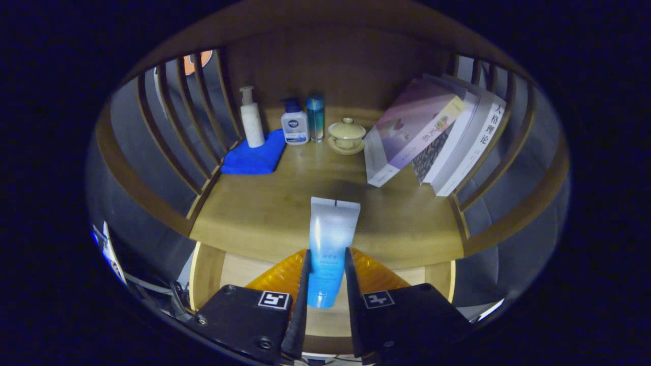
So how far away from us is the wooden worktop located at (x=264, y=213) in this picture in mm? A rough figure will do. If something is missing from the image, reply 'null'.
Answer: Around 266 mm.
Which is farther from the spot the photo was taken from, the surface at (x=231, y=245) or the blue-and-white squeeze tube? If something is missing from the image, reply 'null'.
Answer: The surface at (x=231, y=245).
Find a folded blue cloth. Give the pixel, then the depth in mm. If something is missing from the image, reply 'null'.
Answer: (x=254, y=157), 330 mm
